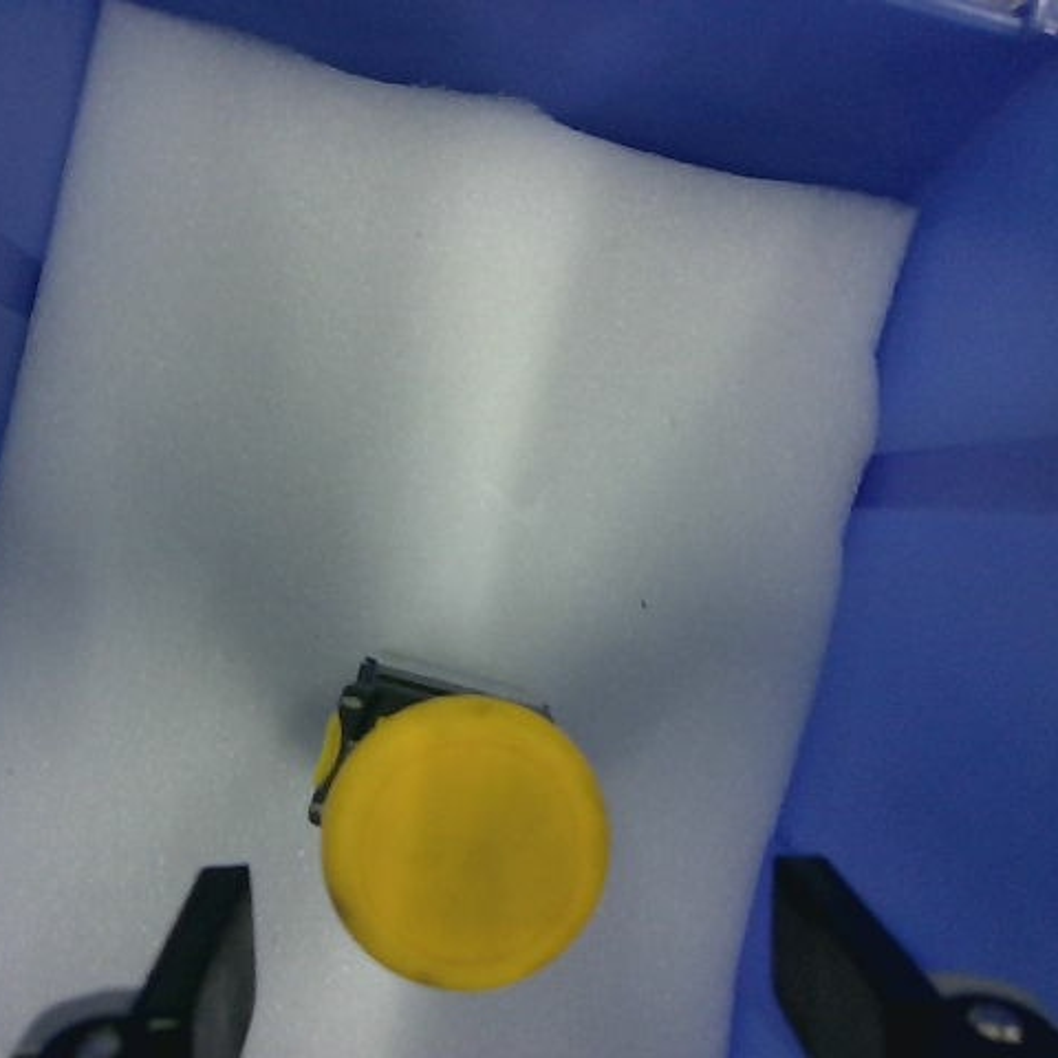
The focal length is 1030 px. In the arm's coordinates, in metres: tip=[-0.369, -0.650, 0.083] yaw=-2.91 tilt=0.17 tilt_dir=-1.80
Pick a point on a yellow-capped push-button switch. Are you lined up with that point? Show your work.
Yellow-capped push-button switch: at (463, 834)
Going straight down, the gripper lands at: (507, 898)
Error right in the picture ≈ -0.009 m
Error up in the picture ≈ 0.017 m
Picture right, in the arm's axes = (cos(yaw), sin(yaw)) = (cos(-2.91), sin(-2.91)) = (-0.973, -0.230)
Picture up, in the arm's axes = (-sin(yaw), cos(yaw)) = (0.230, -0.973)
Move = error right * picture right + error up * picture up = -0.009 * (-0.973, -0.230) + 0.017 * (0.230, -0.973) = (0.013, -0.014) m
Goal = tip + move = (-0.369, -0.650) + (0.013, -0.014) = (-0.356, -0.664) m
Distance to move = sqrt(0.013^2 + (-0.014)^2) = 0.019 m
Lined up (within 0.02 m)? 0.019 < 0.02, so yes
